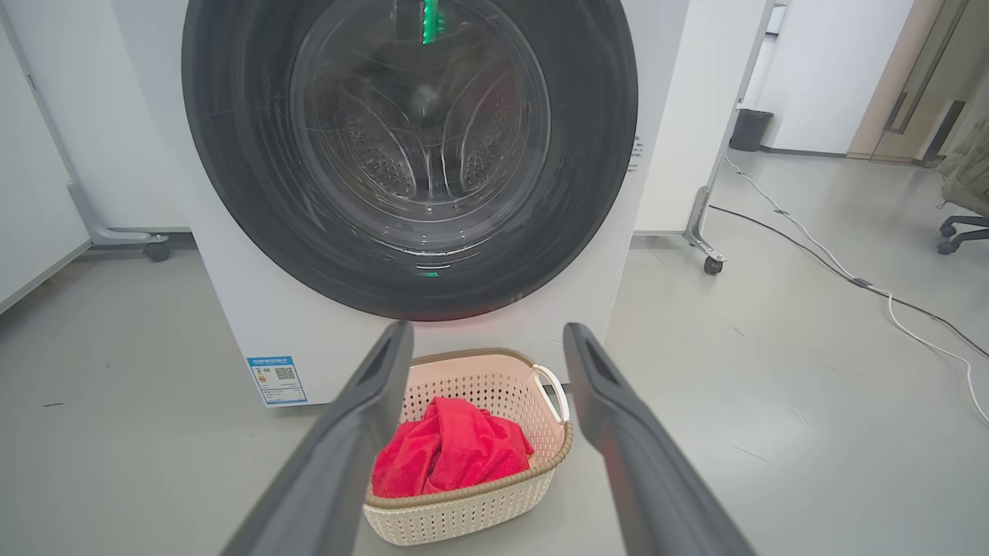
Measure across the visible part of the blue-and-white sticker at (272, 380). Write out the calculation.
Physical span ≈ 6.5 cm
Endpoints: (258, 386), (297, 372)
Span in the image = √((297 - 258)² + (386 - 372)²) = 41 px
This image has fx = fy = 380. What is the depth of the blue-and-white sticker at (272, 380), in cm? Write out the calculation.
Depth = focal length × physical span / span in the image = 380 × 6.5 / 41 = 60.2 cm
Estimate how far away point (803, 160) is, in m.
2.679
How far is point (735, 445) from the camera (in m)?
0.609
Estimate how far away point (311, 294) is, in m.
0.498
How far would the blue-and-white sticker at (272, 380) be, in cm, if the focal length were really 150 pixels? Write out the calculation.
Depth = focal length × physical span / span in the image = 150 × 6.5 / 41 = 23.8 cm
